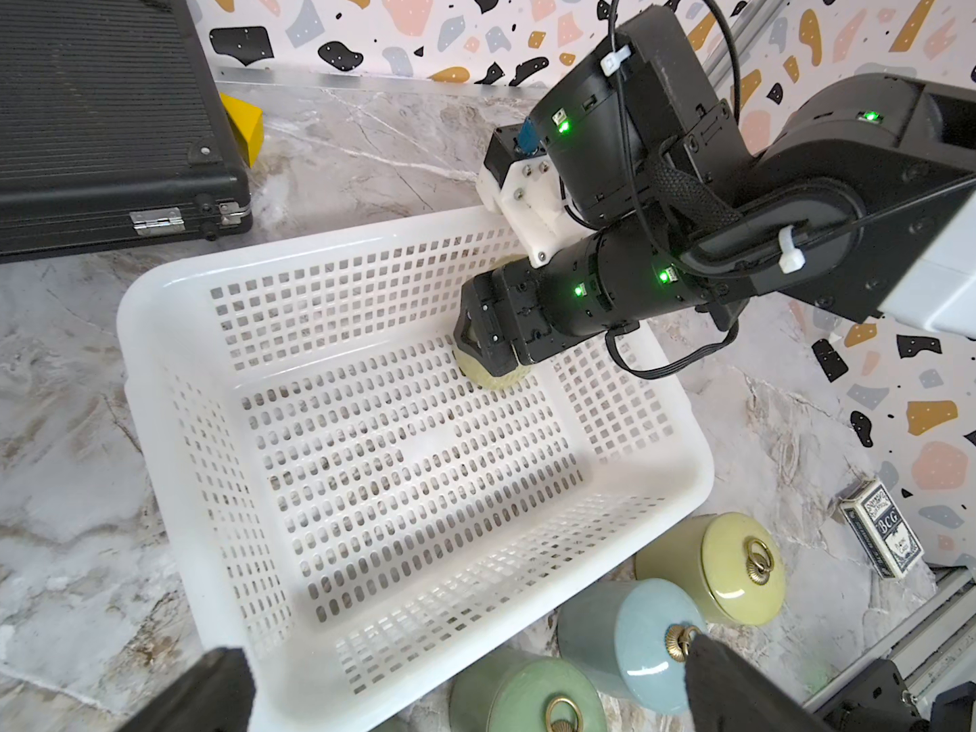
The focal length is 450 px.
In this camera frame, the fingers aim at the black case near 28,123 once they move up.
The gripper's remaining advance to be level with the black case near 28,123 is 0.295 m.
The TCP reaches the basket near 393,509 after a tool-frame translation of 0.062 m to the left, 0.146 m down and 0.230 m forward.
